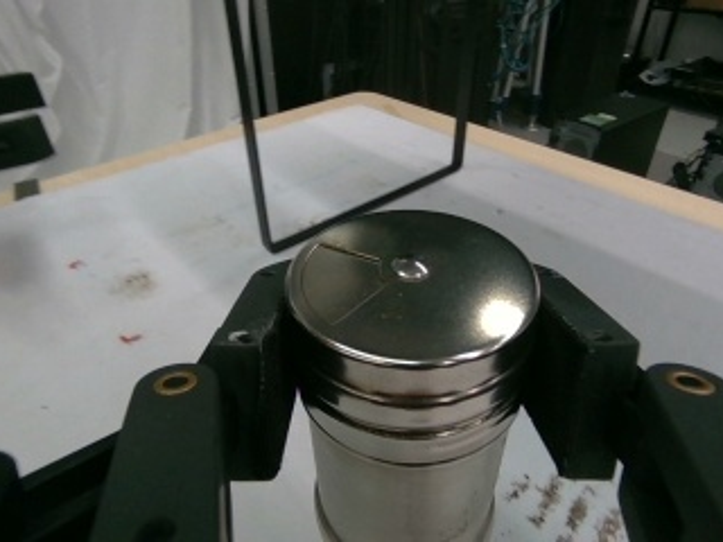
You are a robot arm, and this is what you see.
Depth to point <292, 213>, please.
0.380 m
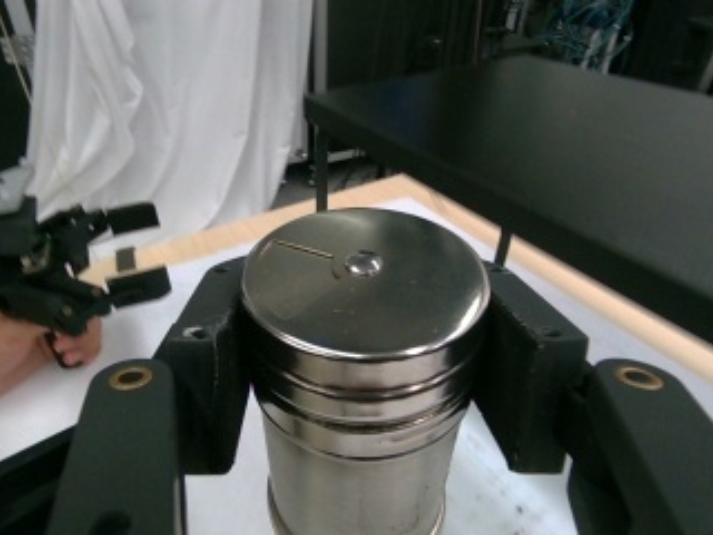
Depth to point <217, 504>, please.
0.300 m
